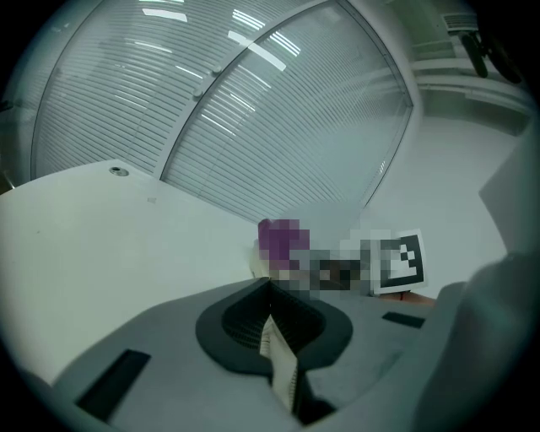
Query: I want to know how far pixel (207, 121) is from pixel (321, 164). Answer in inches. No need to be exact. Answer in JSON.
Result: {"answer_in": 21}
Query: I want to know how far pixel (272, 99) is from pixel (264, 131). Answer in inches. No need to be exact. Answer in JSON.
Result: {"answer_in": 5}
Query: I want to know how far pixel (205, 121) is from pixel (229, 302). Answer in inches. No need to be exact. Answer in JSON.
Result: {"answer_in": 21}
